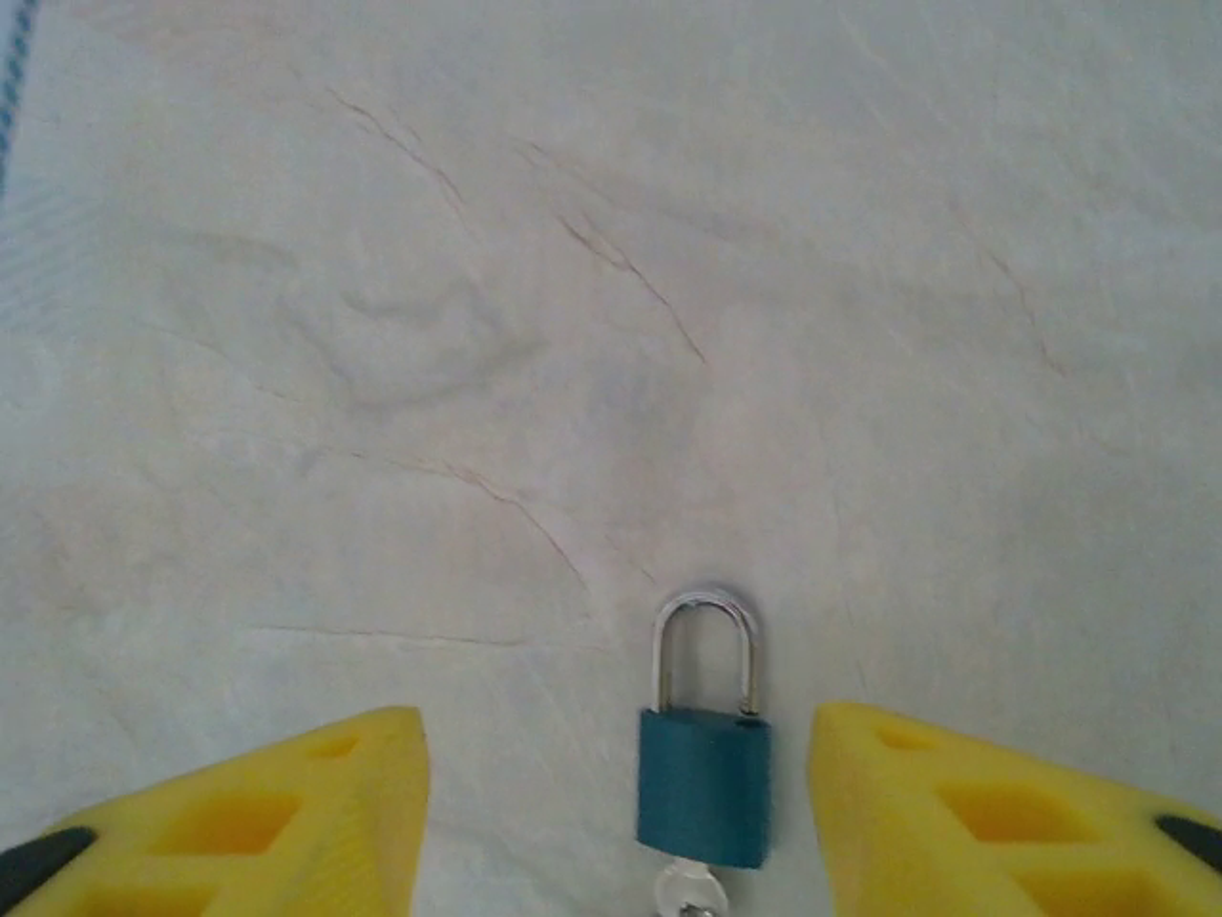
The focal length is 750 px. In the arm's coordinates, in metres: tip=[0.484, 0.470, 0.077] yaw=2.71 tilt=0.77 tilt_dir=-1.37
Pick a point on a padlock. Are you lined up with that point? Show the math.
Padlock: pixel (705, 784)
Spot straight below the gripper: (760, 682)
Offset right in the image ~ -0.007 m
Offset up in the image ~ -0.016 m
Image right, in the arm's axes = (cos(yaw), sin(yaw)) = (cos(2.71), sin(2.71)) = (-0.908, 0.418)
Image up, in the arm's axes = (-sin(yaw), cos(yaw)) = (-0.418, -0.908)
Move = offset right * image right + offset up * image up = -0.007 * (-0.908, 0.418) + (-0.016) * (-0.418, -0.908) = (0.013, 0.012) m
Goal = tip + move = (0.484, 0.470) + (0.013, 0.012) = (0.497, 0.482) m
Length of the move = sqrt(0.013**2 + 0.012**2) = 0.018 m
Lined up (within 0.02 m)? 0.018 < 0.02, so yes
